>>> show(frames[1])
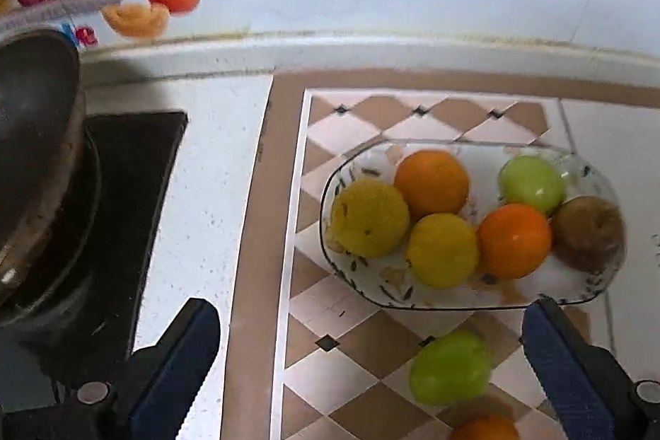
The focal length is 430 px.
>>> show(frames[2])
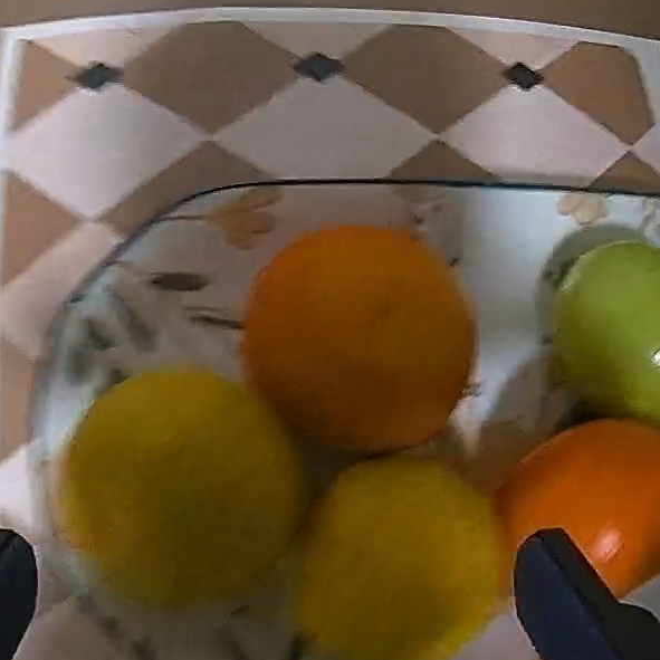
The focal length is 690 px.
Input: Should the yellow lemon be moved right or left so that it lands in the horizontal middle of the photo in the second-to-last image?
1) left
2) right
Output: 1) left
